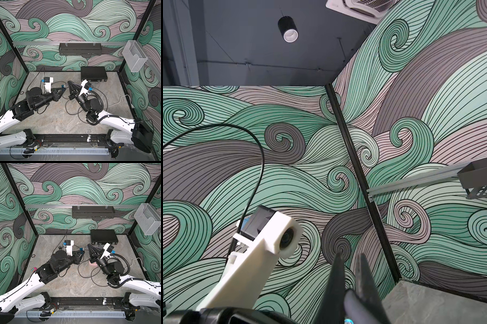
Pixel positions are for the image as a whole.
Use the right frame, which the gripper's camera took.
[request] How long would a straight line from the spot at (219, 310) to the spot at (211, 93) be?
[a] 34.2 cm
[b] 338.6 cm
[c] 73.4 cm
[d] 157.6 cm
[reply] [c]
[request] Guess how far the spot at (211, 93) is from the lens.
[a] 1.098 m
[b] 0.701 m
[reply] [b]
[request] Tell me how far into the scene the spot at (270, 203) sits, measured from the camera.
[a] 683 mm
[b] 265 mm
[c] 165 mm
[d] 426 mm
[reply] [a]
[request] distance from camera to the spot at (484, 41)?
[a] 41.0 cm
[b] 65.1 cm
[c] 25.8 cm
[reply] [a]
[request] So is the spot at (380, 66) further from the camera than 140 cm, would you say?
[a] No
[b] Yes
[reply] [a]
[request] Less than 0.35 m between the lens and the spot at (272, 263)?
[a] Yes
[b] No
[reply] [a]
